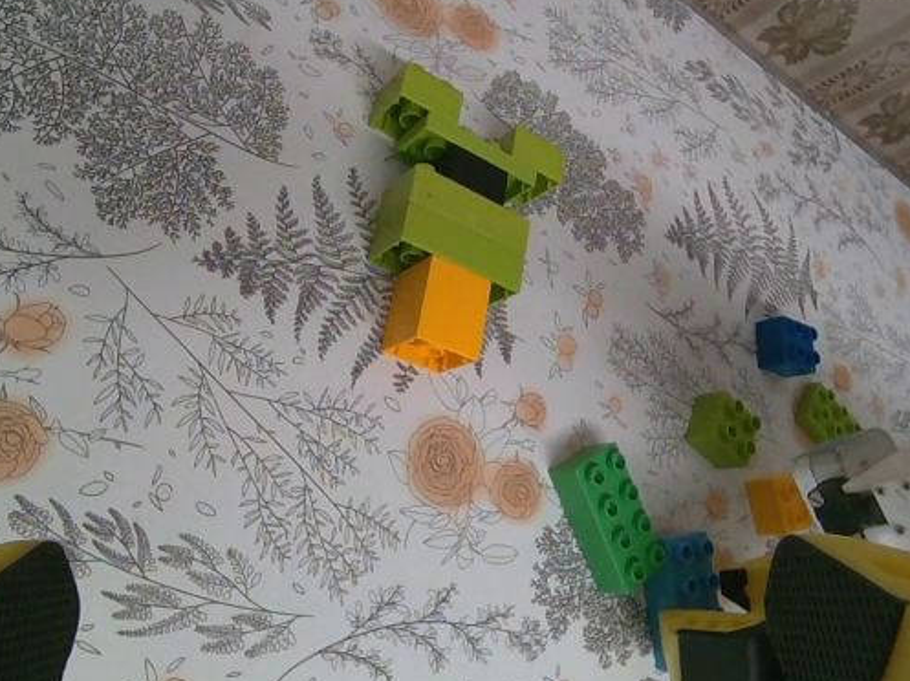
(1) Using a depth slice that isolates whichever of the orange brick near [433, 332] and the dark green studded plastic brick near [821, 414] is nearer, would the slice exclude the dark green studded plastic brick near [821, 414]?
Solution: yes
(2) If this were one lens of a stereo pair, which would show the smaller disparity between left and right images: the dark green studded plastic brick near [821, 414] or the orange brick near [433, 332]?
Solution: the dark green studded plastic brick
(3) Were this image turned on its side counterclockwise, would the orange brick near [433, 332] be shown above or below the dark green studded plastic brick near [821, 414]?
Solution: below
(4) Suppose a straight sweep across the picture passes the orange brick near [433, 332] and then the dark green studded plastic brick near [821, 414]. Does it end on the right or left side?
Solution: right
